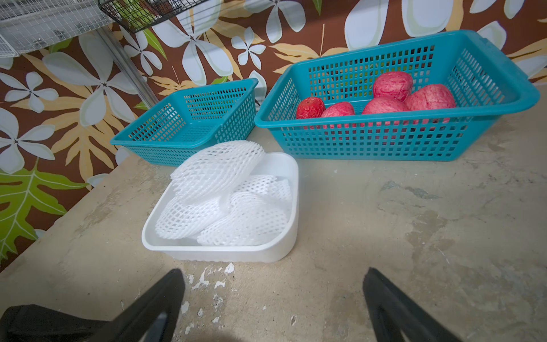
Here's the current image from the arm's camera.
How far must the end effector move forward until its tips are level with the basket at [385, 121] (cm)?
~20.6 centimeters
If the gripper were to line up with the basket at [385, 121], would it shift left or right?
right
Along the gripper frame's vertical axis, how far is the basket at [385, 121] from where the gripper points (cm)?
2.5 centimeters up
